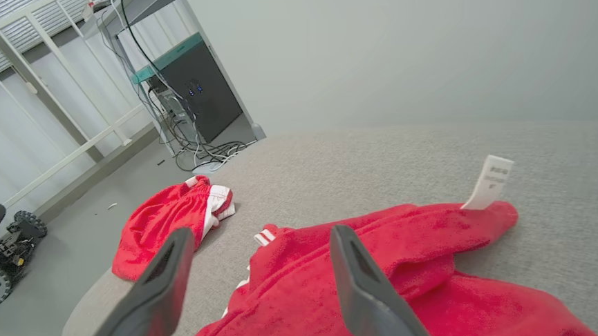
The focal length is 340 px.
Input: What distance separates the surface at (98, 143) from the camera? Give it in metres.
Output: Roughly 2.219 metres from the viewpoint.
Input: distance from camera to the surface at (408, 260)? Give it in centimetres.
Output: It's about 18.1 centimetres away.
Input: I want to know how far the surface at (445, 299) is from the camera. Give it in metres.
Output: The depth is 0.176 metres.
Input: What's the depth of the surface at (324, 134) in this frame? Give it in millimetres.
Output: Close to 566 millimetres.
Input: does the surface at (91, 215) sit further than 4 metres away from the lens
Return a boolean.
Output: false
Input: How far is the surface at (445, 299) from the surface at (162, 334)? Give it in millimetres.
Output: That's roughly 150 millimetres.
